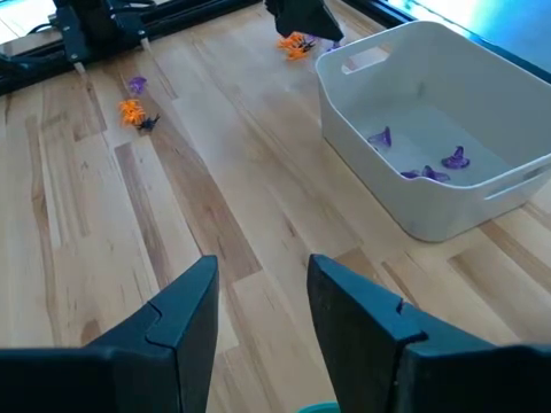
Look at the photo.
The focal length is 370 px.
Which side would I find the white bin at (x=456, y=126) on relative to my fingers, left or right? Reply in plain English.
To reach the white bin at (x=456, y=126), the hand has to go right.
How far should the end effector advance along its axis to be level with the white bin at (x=456, y=126)? Reply in plain English.
The along-axis distance from the fingertips to the white bin at (x=456, y=126) works out to 11.3 in.
